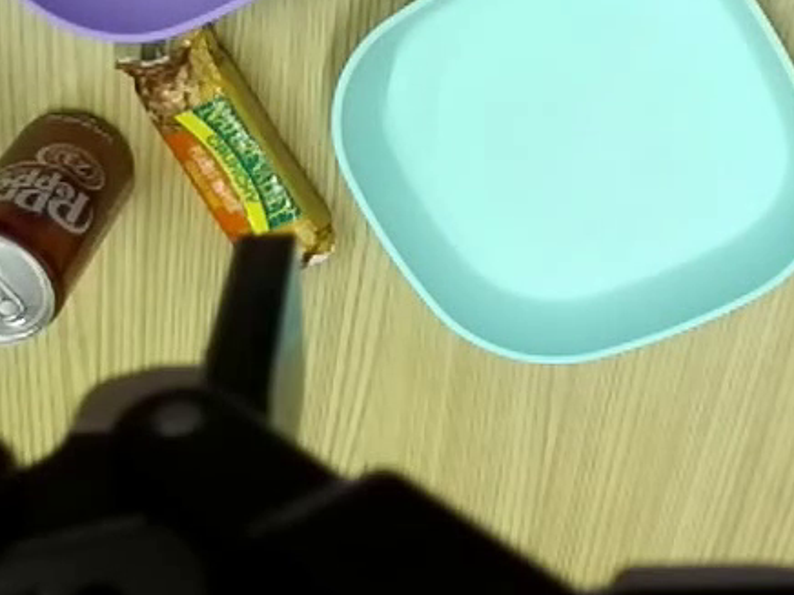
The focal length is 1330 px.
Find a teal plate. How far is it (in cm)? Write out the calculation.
Position in the image: (580, 142)
Opposite edges: (386, 247), (783, 49)
Span in the image = sqrt((783 - 386)**2 + (247 - 49)**2) = 444 px
Physical span ~ 18.6 cm
Depth = focal length * physical span / span in the image = 1330 * 18.6 / 444 = 55.7 cm
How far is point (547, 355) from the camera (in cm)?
59.8
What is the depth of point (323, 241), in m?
0.59
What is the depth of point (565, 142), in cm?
57.4
